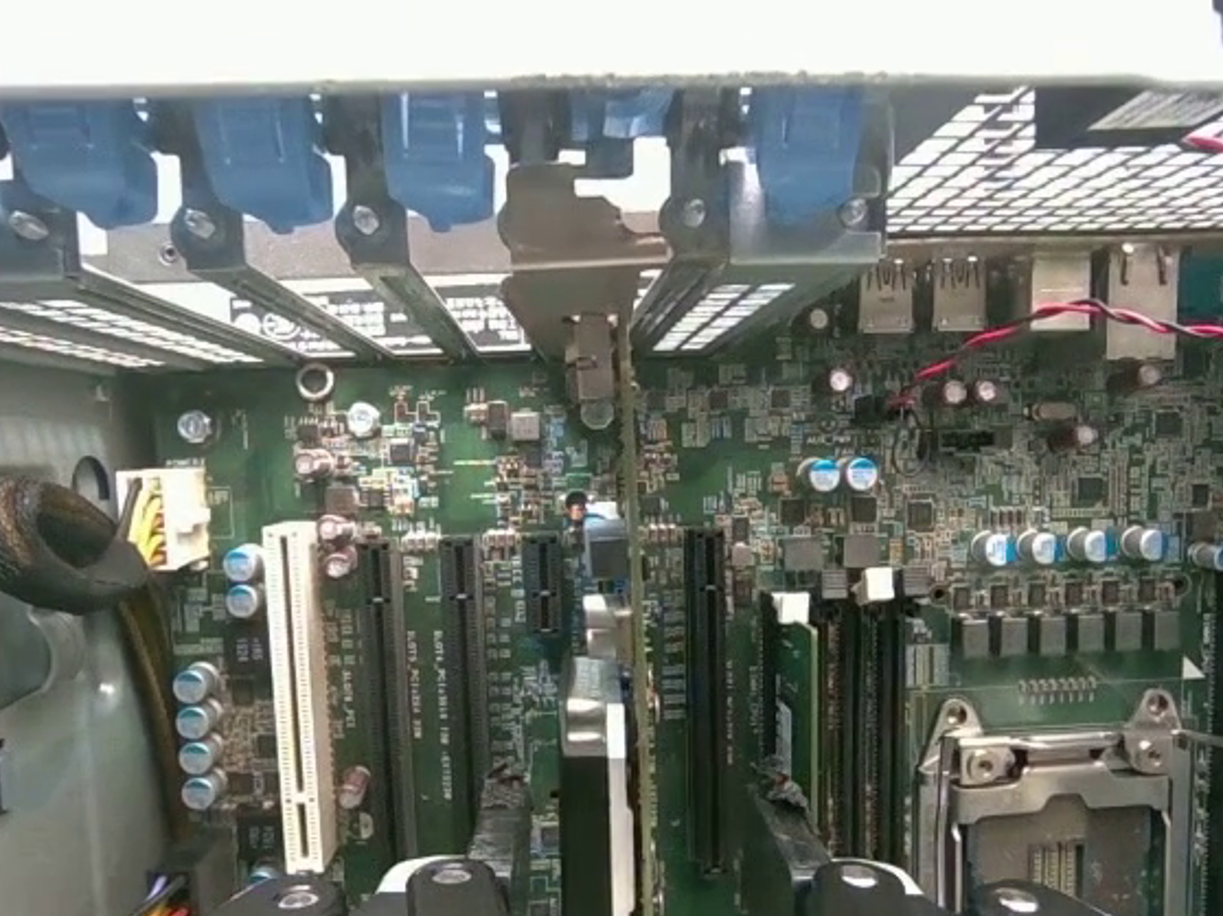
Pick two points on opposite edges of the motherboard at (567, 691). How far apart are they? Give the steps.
Actual span ≈ 26.9 cm
Edge pixels: (190, 728), (1218, 629)
Span in pixels = √((1218 - 190)² + (728 - 629)²) = 1033 px
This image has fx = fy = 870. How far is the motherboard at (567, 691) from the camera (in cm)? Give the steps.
Distance from the camera = focal length · actual span / span in pixels = 870 · 26.9 / 1033 = 22.7 cm
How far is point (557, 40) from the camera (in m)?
0.067
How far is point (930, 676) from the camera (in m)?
0.227
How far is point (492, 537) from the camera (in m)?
0.219
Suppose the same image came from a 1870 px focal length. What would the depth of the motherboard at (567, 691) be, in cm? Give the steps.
Distance from the camera = focal length · actual span / span in pixels = 1870 · 26.9 / 1033 = 48.7 cm
